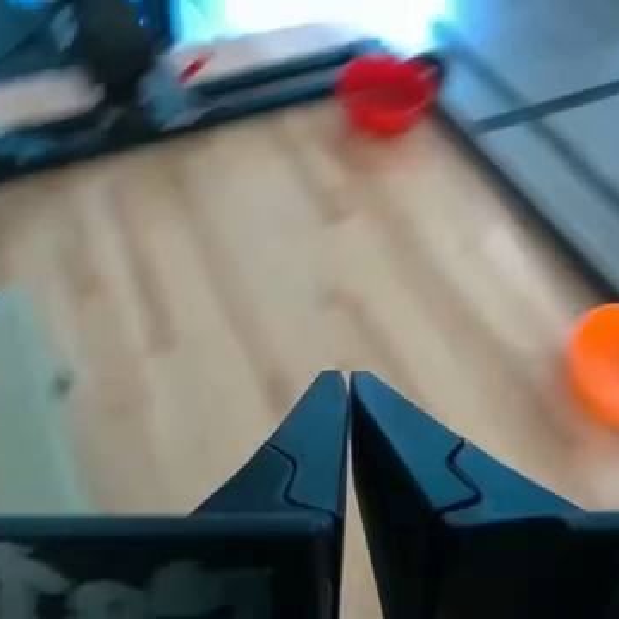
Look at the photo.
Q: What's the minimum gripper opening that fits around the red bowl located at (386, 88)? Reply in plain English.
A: The real-world width of the red bowl located at (386, 88) is close to 12.4 cm.
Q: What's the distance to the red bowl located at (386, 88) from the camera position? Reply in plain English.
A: The red bowl located at (386, 88) appears at a camera distance of 73.6 cm.
